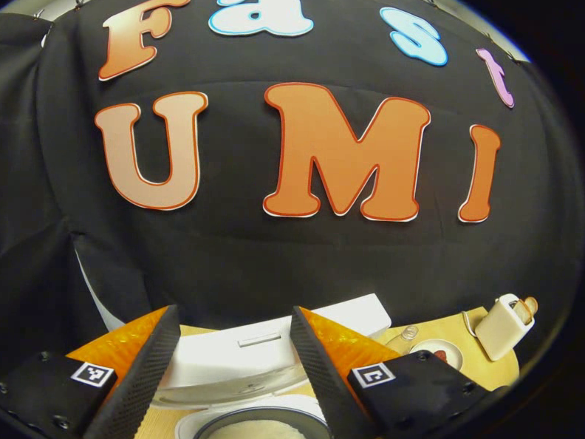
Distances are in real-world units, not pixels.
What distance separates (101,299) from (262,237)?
69.9 cm

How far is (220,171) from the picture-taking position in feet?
1.530

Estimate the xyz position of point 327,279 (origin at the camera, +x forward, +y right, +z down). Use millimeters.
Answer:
(582, 95, 171)

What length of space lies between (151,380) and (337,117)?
497mm

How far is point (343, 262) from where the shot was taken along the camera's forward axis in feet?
1.841

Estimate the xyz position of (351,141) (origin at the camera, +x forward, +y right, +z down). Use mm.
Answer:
(444, 127, -173)

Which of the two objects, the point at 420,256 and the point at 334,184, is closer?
the point at 334,184

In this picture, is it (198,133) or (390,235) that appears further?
(390,235)

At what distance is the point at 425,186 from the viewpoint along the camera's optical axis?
1.608ft

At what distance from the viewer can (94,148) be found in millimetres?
457

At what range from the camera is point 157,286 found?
2.077 ft

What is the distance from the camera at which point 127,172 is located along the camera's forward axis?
469 millimetres

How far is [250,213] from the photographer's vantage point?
1.660 ft

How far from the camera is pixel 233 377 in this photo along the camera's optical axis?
114mm

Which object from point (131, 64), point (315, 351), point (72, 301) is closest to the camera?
point (315, 351)

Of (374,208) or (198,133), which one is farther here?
(374,208)

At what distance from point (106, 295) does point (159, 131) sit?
0.707 metres

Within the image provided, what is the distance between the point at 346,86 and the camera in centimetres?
40.1

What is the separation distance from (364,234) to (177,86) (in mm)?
558

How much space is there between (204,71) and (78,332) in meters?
1.009

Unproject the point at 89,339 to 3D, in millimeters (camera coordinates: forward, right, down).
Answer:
(531, -726, 545)

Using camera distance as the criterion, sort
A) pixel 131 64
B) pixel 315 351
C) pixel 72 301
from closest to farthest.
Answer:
pixel 315 351 < pixel 131 64 < pixel 72 301

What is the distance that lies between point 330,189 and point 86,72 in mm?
743
